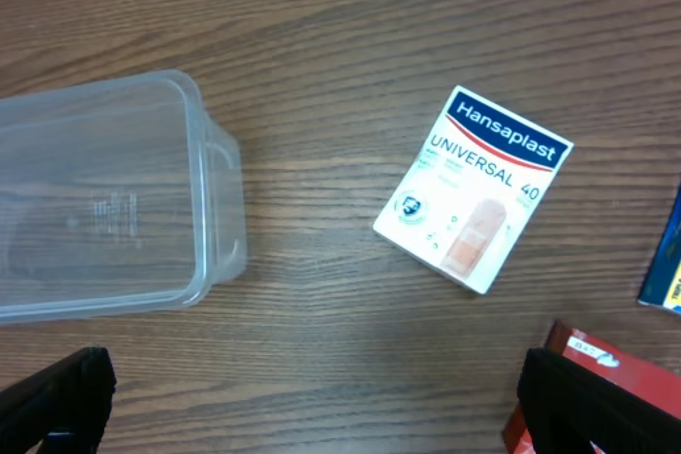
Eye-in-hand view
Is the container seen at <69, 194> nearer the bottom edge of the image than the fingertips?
No.
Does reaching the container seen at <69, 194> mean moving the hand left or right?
I'd say left.
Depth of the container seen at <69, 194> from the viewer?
Around 358 mm.
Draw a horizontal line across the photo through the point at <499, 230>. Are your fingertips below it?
Yes.
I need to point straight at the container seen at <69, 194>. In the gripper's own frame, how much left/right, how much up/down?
You'd move 205 mm to the left and 62 mm down.
